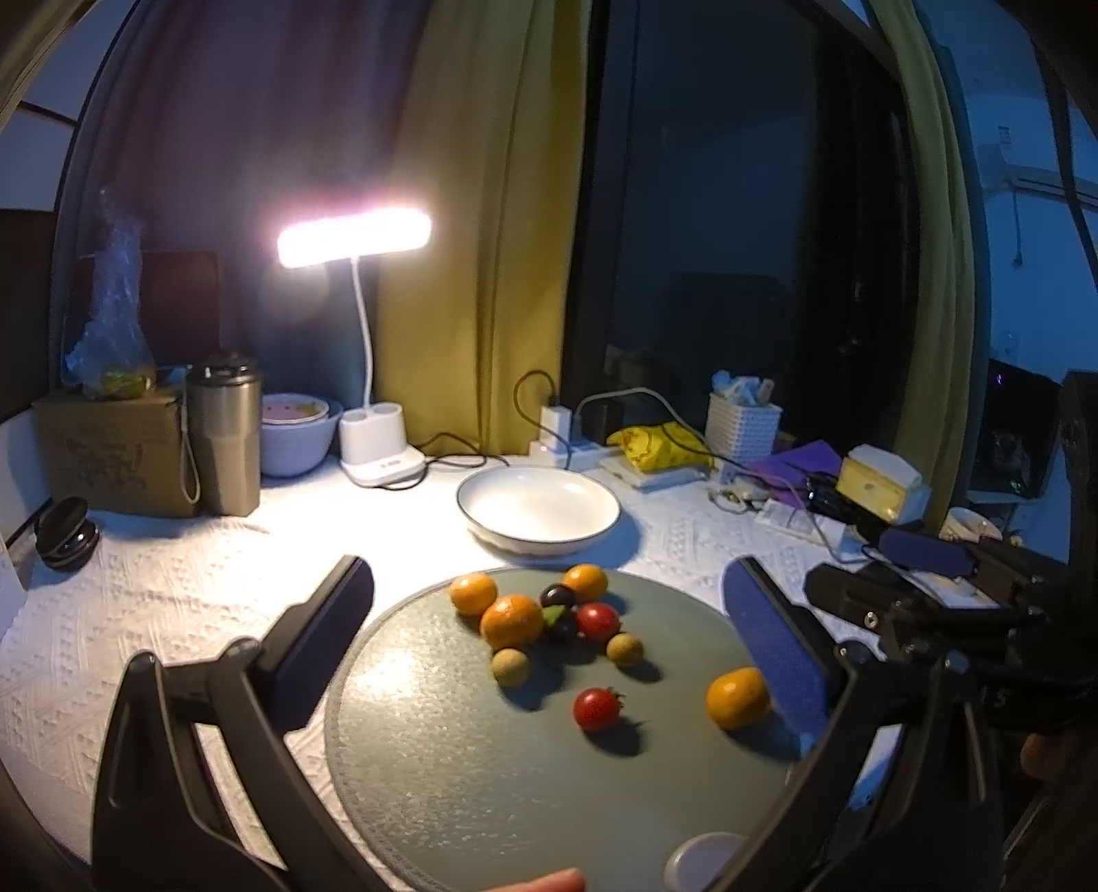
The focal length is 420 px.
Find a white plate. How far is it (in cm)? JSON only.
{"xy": [543, 512], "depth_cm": 47.4}
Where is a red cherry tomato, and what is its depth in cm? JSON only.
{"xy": [596, 707], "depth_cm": 20.7}
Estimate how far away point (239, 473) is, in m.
0.35
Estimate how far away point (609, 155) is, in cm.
57.4
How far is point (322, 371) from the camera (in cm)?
51.5
